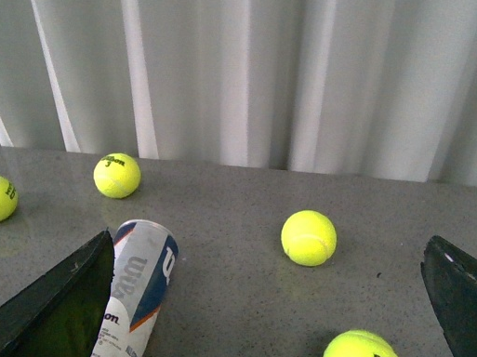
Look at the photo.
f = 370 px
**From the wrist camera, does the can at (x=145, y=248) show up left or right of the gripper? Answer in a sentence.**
To bring the tool in line with the can at (x=145, y=248), nudge it left.

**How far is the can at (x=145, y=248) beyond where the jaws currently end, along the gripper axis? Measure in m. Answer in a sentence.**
Moving straight along its axis, the tool tip reaches the level of the can at (x=145, y=248) after 0.206 metres.

